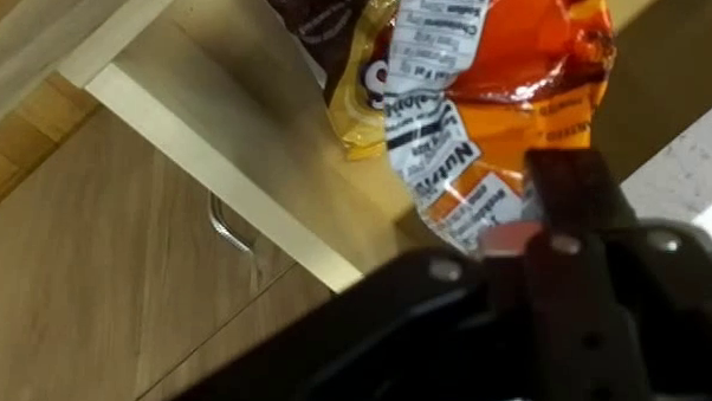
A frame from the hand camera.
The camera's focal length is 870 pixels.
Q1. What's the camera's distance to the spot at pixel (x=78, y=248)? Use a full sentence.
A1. The depth of the spot at pixel (x=78, y=248) is 770mm.

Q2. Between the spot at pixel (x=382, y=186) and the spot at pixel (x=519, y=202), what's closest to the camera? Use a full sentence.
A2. Of the two, the spot at pixel (x=382, y=186) and the spot at pixel (x=519, y=202), the one nearest the camera is the spot at pixel (x=519, y=202).

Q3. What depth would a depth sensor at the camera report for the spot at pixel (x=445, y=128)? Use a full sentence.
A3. The range from the camera to the spot at pixel (x=445, y=128) is 172mm.

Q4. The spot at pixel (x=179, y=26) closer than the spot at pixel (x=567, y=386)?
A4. No

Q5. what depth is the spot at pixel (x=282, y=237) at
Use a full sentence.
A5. The photo places the spot at pixel (x=282, y=237) at a depth of 322mm.

